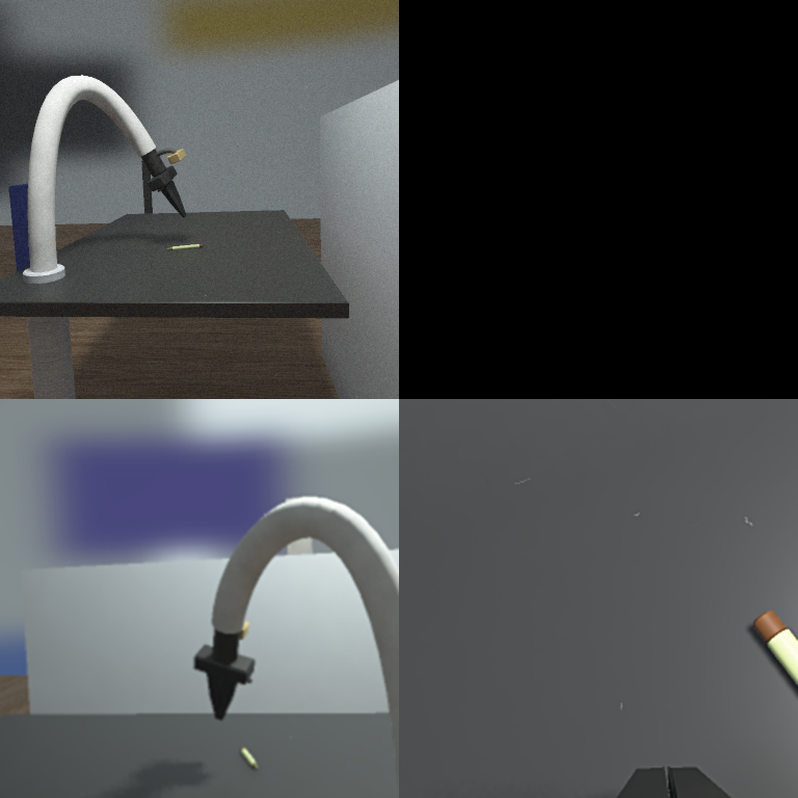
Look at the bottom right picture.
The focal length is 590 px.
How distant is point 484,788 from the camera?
26.7 centimetres

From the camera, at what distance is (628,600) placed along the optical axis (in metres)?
0.268

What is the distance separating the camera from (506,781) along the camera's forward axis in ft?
0.869

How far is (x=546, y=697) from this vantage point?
26.8 cm

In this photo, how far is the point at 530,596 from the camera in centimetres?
28.4

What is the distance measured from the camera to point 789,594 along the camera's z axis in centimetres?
24.5

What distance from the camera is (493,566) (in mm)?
295
